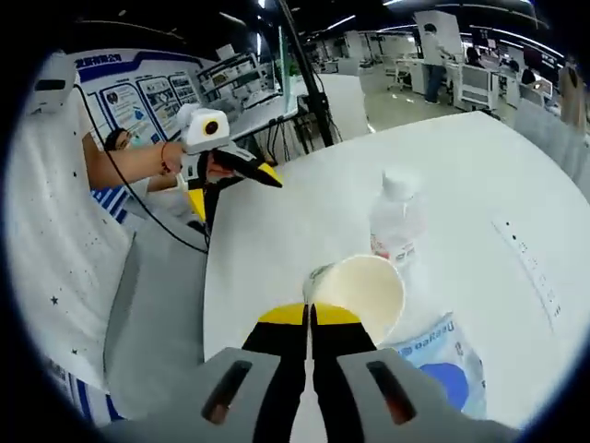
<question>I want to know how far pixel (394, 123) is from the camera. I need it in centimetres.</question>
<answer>222.6</answer>
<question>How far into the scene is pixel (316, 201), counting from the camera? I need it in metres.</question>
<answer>0.420</answer>
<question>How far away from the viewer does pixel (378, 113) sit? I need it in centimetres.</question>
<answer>259.7</answer>
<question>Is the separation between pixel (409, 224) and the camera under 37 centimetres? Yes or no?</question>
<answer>Yes</answer>
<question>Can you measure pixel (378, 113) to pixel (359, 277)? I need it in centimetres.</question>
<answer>316.8</answer>
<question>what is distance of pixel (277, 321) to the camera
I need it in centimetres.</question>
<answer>8.4</answer>
